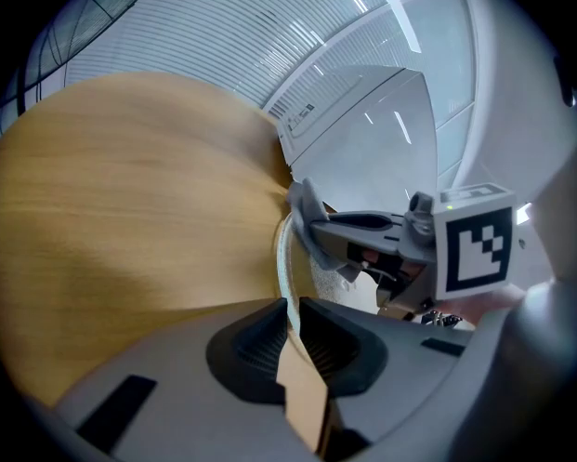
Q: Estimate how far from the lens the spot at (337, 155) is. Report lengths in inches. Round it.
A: 7 inches
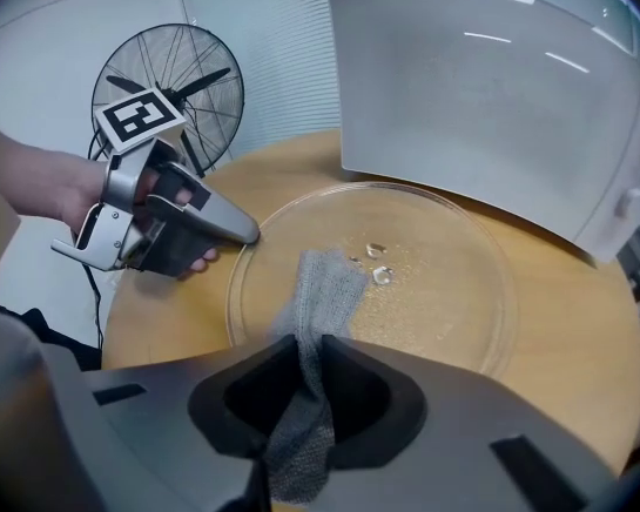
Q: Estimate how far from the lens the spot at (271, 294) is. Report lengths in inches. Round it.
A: 6 inches
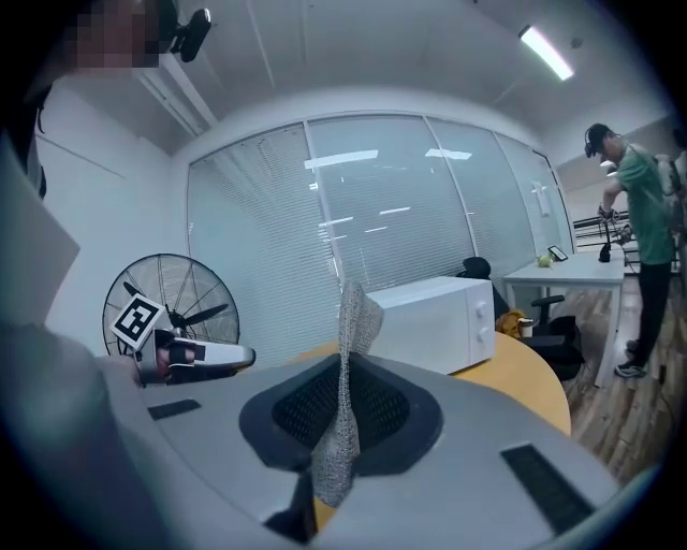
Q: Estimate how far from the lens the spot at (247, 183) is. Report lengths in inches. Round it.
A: 38 inches
